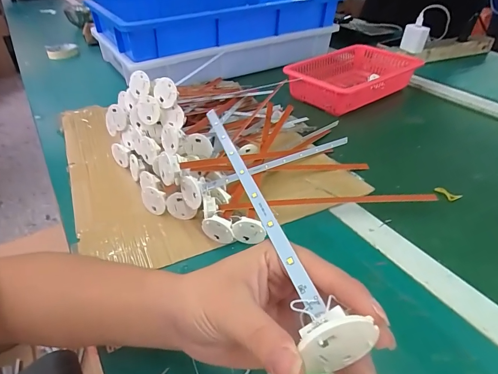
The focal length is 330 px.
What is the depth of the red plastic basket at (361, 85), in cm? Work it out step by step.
Opposite edges: (293, 97), (420, 58)
True size ≈ 27.2 cm
Apparent size = √((420 − 293)² + (97 − 58)²) = 133 px
Distance = focal length × true size / apparent size = 330 × 27.2 / 133 = 67.5 cm
